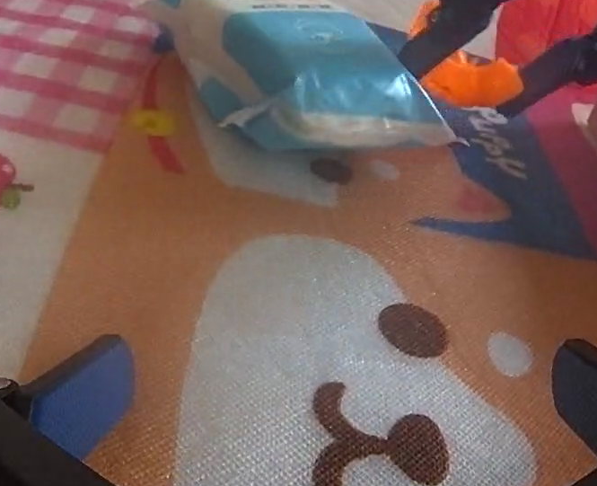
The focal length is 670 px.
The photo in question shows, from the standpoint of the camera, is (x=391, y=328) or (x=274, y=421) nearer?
(x=274, y=421)

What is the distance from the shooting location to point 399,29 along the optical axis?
40.1cm

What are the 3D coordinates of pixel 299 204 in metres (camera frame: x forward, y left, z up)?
(0.236, 0.000, 0.014)

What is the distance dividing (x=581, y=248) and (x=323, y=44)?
134 millimetres

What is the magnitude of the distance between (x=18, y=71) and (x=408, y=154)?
0.167m

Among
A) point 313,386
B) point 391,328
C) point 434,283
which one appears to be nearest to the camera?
point 313,386

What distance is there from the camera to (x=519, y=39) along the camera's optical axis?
1.371 ft

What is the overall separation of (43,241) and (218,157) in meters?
0.078

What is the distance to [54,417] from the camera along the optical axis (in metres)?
0.106

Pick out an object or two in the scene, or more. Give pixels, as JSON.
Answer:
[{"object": "orange toy", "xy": [474, 78]}]

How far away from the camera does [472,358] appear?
199 mm

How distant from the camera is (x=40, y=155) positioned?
0.216 metres

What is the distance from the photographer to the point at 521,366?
0.661ft

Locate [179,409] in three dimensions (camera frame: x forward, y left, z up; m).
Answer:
(0.160, 0.029, -0.041)

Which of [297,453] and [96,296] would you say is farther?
[96,296]

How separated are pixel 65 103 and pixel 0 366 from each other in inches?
4.92

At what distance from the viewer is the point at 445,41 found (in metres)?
0.236

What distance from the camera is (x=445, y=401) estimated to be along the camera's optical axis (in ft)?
0.603
